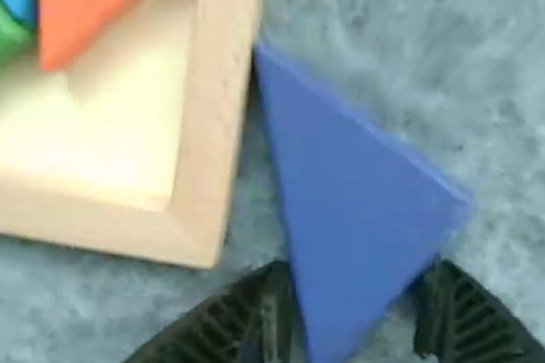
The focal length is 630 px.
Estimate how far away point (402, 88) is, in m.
0.111
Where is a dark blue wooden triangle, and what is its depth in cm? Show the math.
Pixel: (353, 198)
Opposite edges: (283, 213), (450, 184)
Apparent size = sqrt((450 - 283)^2 + (213 - 184)^2) = 169 px
Actual size ≈ 2.9 cm
Depth = focal length * actual size / apparent size = 630 * 2.9 / 169 = 10.8 cm
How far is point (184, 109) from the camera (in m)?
0.104
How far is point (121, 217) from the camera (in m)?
0.109
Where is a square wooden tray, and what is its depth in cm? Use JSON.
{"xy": [230, 35], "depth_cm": 10.1}
